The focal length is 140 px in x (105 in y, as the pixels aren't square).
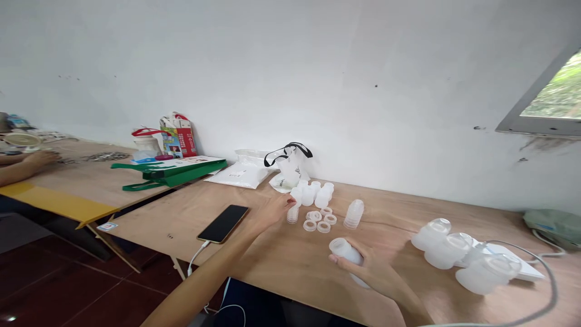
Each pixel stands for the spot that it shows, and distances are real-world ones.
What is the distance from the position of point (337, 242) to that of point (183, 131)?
101.9 centimetres

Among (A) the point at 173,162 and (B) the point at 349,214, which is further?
(A) the point at 173,162

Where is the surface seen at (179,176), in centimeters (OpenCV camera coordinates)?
(-53.1, 7.1, 66.8)

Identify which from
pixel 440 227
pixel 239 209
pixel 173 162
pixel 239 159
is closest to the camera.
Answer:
pixel 440 227

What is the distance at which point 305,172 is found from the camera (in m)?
0.794

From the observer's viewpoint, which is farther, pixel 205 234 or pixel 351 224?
pixel 351 224

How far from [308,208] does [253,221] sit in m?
0.280

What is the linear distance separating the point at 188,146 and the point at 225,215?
659 mm

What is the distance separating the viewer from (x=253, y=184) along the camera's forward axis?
0.654 m

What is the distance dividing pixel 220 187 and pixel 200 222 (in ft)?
0.780

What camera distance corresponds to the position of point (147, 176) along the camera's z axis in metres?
0.692

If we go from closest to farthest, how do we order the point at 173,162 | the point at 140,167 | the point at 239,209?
1. the point at 239,209
2. the point at 140,167
3. the point at 173,162

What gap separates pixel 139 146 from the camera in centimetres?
81.7

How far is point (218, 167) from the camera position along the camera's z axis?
87.7 cm

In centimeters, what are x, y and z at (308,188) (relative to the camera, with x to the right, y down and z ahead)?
(5.2, 12.0, 55.9)

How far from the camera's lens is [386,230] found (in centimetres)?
48.5

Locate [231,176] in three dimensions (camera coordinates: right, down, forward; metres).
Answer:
(-0.312, 0.075, 0.716)

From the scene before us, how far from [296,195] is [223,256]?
1.047 feet

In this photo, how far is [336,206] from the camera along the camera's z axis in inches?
23.54

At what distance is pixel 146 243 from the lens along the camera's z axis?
40.1cm

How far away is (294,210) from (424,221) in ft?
1.611

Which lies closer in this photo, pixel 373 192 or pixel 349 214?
pixel 349 214

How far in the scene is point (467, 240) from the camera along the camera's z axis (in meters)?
0.332
